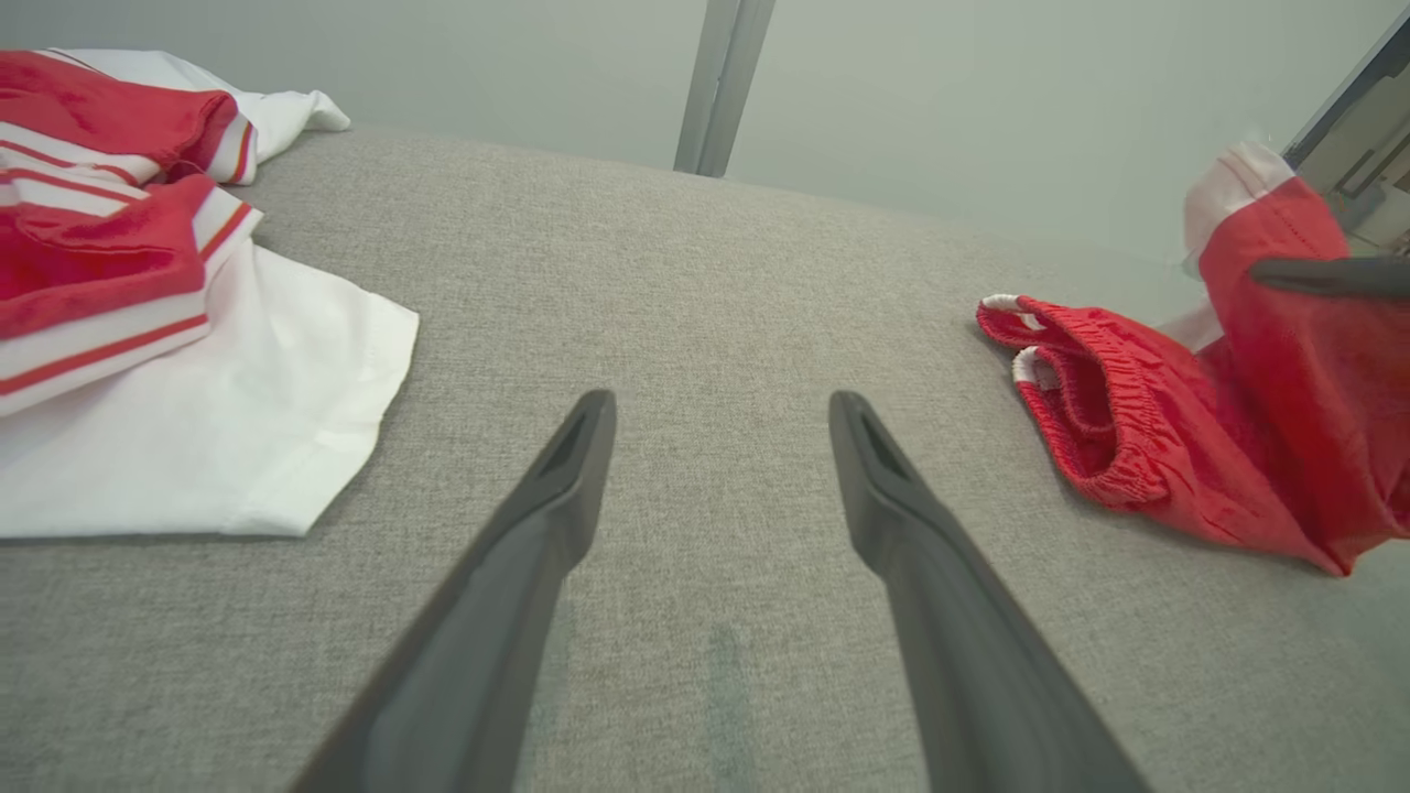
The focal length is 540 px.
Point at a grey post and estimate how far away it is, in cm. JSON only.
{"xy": [717, 88], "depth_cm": 64.3}
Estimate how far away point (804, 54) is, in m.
0.637
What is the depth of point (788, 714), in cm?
14.5
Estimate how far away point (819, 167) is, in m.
0.746
